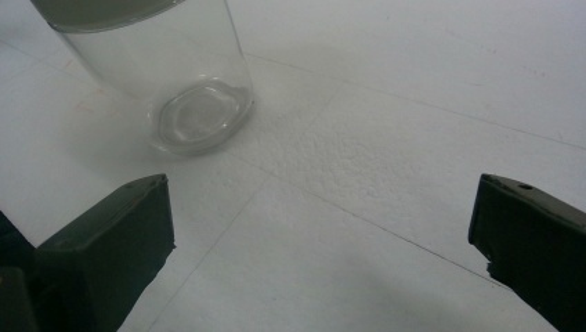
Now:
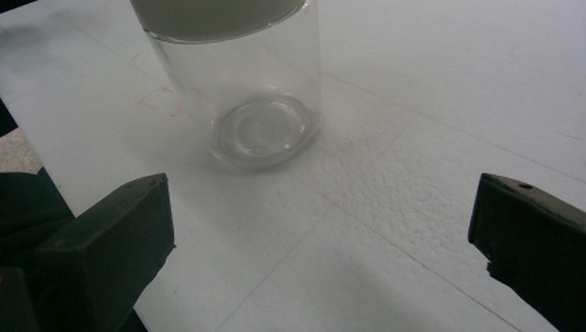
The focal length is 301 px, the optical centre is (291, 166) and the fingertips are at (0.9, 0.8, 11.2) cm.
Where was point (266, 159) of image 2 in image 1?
[204, 142]
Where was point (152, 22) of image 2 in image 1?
[53, 14]
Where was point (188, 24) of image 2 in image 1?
[88, 11]
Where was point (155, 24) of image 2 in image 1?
[56, 15]
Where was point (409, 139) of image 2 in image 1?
[337, 105]
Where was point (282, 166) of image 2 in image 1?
[220, 147]
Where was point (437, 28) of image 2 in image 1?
[359, 3]
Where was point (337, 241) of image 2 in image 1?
[275, 206]
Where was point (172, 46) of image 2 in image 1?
[79, 37]
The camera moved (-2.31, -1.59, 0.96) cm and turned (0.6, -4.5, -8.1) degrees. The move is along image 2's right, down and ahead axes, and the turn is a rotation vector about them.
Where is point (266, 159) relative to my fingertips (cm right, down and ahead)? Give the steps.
Same point in image 1: (204, 142)
Lens distortion: small
Without the rotation = (204, 142) rotated by (-0.6, 4.5, 8.1) degrees = (233, 135)
Parallax in x = 233 - 266 = -33 px
Pixels from centre = 233 - 291 = -58 px
Depth = (focal length × move right - pixels from centre × move ahead) / parallax = (301 × (-2.31) - (-58) × 0.96) / (-33) = (-695.31 - (-55.68)) / (-33) = -639.63 / (-33) = 19.4 cm
Right of the camera = (x - centre x) × depth / focal length = (266 - 291) × 19.4 / 301 = -1.6 cm
Down from the camera = (y - centre y) × depth / focal length = (159 - 166) × 19.4 / 301 = -0.5 cm
From the fingertips = (right, down, depth) - fingertips = (-1.6, -0.5, 19.4) - (0.9, 0.8, 11.2) = (-2.5, -1.3, 8.2) cm
Between the fingers? no
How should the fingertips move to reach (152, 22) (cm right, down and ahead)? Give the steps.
Same point in image 1: (53, 14)
Lens distortion: small
Without the rotation = (53, 14) rotated by (-0.6, 4.5, 8.1) degrees = (112, -3)
Parallax in x = 112 - 152 = -40 px
Pixels from centre = 112 - 291 = -179 px
Depth = (focal length × move right - pixels from centre × move ahead) / parallax = (301 × (-2.31) - (-179) × 0.96) / (-40) = (-695.31 - (-171.84)) / (-40) = -523.47 / (-40) = 13.1 cm
Right of the camera = (x - centre x) × depth / focal length = (152 - 291) × 13.1 / 301 = -6.0 cm
Down from the camera = (y - centre y) × depth / focal length = (22 - 166) × 13.1 / 301 = -6.3 cm
From the fingertips = (right, down, depth) - fingertips = (-6.0, -6.3, 13.1) - (0.9, 0.8, 11.2) = (-6.9, -7.1, 1.9) cm
Between the fingers? no
